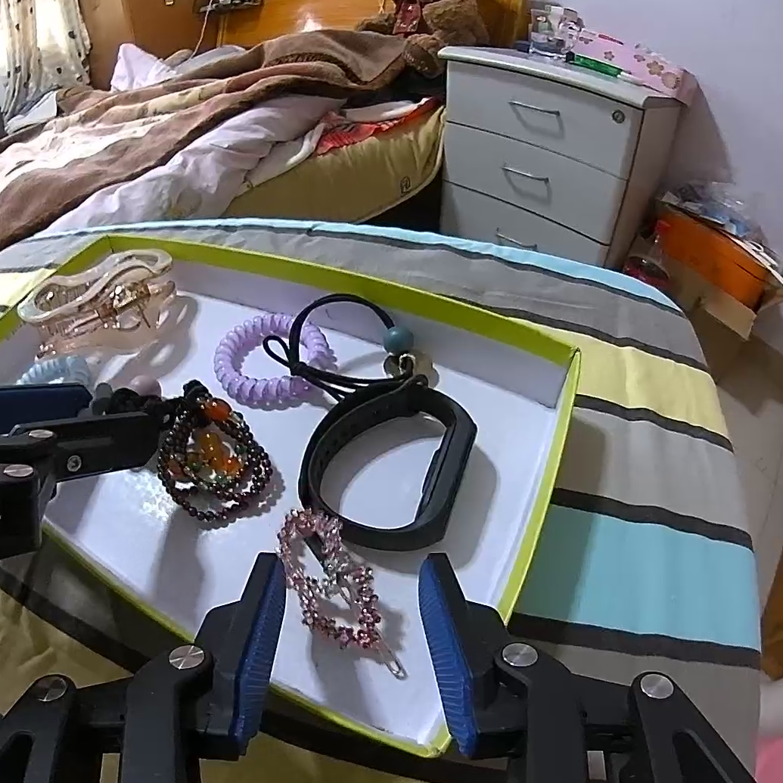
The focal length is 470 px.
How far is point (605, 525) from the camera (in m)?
0.151
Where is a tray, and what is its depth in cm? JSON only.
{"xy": [504, 368], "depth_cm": 18.4}
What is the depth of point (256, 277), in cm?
21.6
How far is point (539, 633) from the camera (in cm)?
13.2
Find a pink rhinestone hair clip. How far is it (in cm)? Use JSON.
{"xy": [349, 579], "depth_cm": 13.6}
